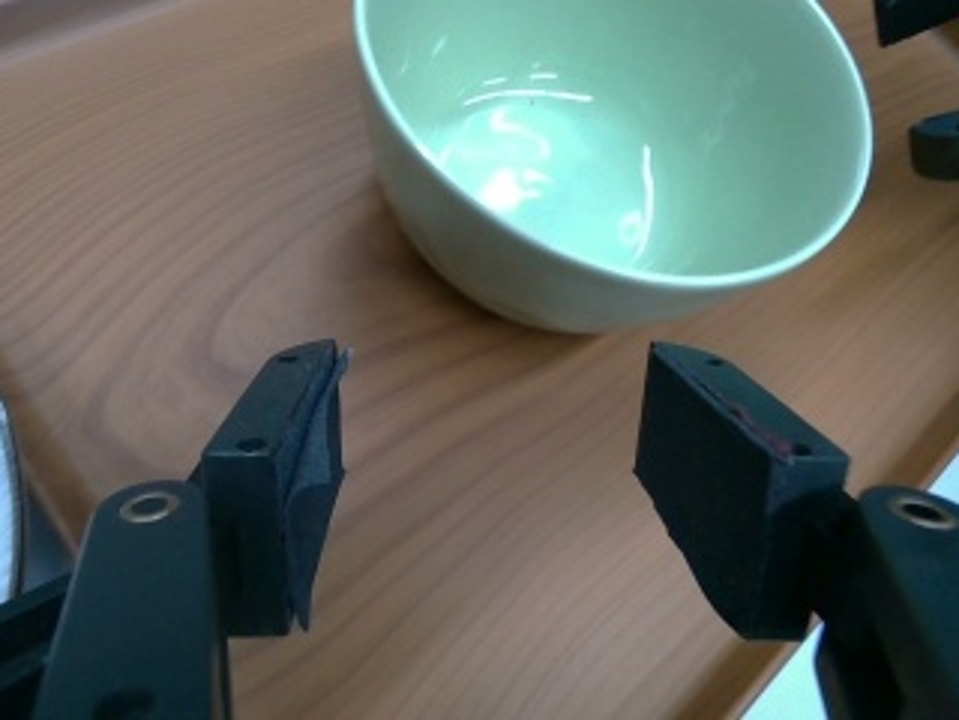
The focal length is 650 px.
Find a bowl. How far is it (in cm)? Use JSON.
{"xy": [621, 142], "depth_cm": 20.3}
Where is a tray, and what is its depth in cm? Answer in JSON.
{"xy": [100, 154], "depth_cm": 18.2}
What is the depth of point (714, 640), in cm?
16.3
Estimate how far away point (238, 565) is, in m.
0.074
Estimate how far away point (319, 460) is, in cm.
8.7
